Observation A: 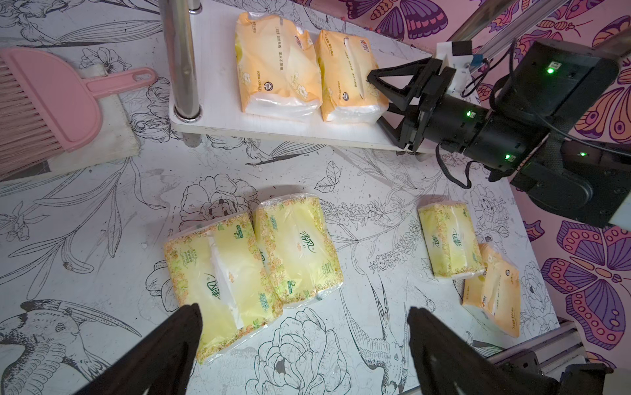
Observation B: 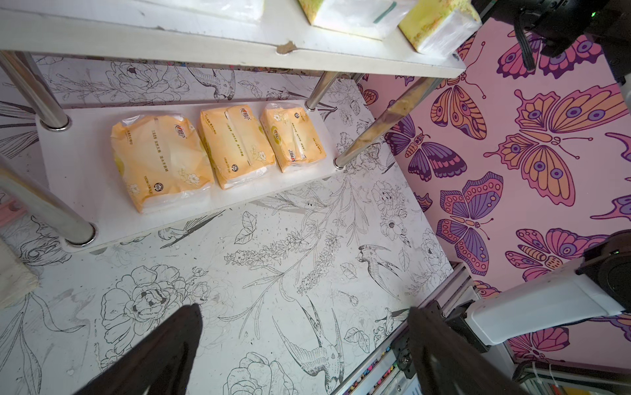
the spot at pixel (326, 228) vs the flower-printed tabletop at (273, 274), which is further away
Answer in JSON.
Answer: {"estimate": "spot at pixel (326, 228)"}
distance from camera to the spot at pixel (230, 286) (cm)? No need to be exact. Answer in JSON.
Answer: {"estimate_cm": 38}
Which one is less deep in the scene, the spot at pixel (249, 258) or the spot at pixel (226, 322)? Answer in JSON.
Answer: {"estimate": "spot at pixel (226, 322)"}
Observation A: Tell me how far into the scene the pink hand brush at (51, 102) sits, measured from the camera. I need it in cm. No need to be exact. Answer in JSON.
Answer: {"estimate_cm": 25}
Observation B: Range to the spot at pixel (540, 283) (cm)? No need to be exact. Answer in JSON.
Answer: {"estimate_cm": 33}
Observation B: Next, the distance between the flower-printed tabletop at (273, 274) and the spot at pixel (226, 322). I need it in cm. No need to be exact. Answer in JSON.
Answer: {"estimate_cm": 11}
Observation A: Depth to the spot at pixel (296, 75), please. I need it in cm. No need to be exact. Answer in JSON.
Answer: {"estimate_cm": 28}
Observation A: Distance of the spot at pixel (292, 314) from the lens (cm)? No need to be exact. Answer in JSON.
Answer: {"estimate_cm": 30}
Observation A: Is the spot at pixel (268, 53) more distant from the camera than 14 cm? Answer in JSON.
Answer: {"estimate": true}
